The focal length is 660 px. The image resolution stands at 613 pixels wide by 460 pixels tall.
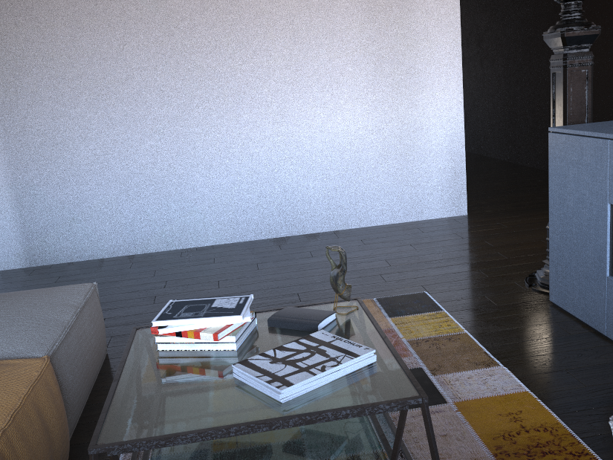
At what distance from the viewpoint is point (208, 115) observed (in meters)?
4.84

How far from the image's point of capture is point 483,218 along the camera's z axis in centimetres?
506

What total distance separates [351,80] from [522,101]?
3.26 meters

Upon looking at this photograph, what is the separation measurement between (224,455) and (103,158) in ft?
11.5

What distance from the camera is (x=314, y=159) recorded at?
16.4ft

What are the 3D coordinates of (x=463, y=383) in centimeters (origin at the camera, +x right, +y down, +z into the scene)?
(58, 57, 240)

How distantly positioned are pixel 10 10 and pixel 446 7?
3.07 m

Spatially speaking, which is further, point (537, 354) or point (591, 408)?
point (537, 354)

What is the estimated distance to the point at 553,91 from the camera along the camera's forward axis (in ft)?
10.6

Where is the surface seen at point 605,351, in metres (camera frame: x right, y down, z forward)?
(1.18, 0.48, 2.57)

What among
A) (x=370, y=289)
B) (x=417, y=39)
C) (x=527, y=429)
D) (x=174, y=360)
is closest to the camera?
(x=174, y=360)

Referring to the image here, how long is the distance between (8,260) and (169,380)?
3.64 m

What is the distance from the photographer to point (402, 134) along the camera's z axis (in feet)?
16.6

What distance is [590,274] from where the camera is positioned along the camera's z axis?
2.74 m

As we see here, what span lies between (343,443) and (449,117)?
3.76 metres

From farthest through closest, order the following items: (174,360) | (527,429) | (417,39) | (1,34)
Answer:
(417,39) > (1,34) > (527,429) > (174,360)

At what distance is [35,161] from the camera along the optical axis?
4756 mm

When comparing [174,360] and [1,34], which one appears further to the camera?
[1,34]

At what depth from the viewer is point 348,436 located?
176 cm

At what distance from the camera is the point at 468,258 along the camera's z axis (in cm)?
403

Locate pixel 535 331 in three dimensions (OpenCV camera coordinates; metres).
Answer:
(0.99, 0.44, 2.83)

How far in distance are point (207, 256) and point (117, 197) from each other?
827mm
